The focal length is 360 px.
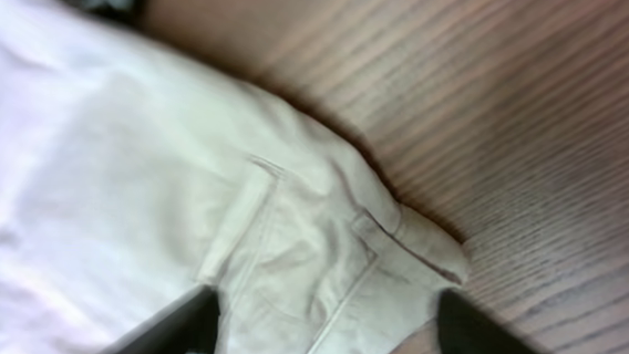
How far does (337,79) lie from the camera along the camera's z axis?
0.165 meters

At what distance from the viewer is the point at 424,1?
5.68 inches

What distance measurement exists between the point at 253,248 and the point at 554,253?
0.473 feet

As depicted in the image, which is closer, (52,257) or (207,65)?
(207,65)

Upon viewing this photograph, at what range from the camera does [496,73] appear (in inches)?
5.65

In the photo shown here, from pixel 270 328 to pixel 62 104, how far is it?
0.176 meters

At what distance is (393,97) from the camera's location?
159mm

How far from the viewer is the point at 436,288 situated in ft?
0.573

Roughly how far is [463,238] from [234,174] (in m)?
0.117

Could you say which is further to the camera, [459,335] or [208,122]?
[208,122]

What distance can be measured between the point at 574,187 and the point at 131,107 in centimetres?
21.6

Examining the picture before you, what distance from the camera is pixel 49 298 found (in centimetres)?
27.3

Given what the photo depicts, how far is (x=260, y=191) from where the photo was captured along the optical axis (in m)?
0.182

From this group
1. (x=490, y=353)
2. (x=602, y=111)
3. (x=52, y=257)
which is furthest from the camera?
(x=52, y=257)

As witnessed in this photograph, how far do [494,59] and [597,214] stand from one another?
0.258 ft

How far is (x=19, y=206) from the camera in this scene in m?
0.252

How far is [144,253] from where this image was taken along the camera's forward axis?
0.224 metres

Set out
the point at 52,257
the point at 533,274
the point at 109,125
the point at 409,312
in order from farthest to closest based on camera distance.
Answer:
the point at 52,257 → the point at 109,125 → the point at 409,312 → the point at 533,274

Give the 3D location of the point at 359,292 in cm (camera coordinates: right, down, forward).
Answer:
(2.3, 5.9, 18.2)

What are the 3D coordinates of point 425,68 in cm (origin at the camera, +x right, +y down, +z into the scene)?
(4.8, -4.7, 15.1)

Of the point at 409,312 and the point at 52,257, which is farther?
the point at 52,257

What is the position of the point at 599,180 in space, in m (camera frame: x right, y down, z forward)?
(0.117, 0.002, 0.142)

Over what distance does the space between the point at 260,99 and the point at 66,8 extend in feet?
0.373
